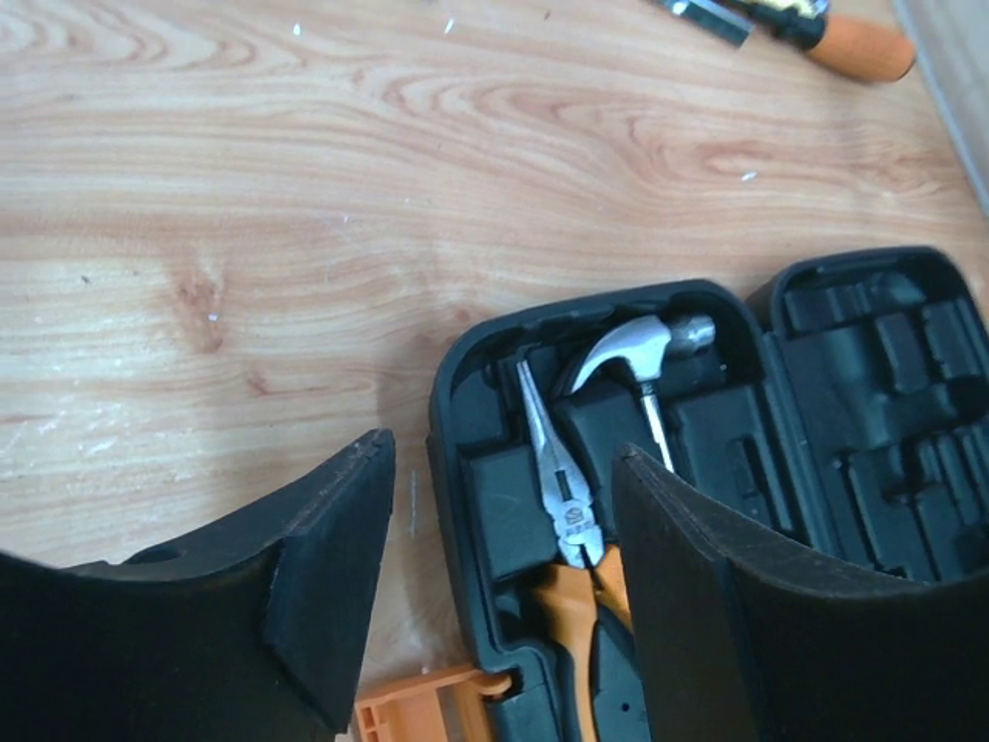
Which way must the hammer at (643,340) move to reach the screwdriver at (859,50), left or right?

right

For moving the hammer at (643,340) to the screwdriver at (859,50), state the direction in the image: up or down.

up

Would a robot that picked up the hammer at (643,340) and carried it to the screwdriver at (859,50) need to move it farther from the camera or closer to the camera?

farther

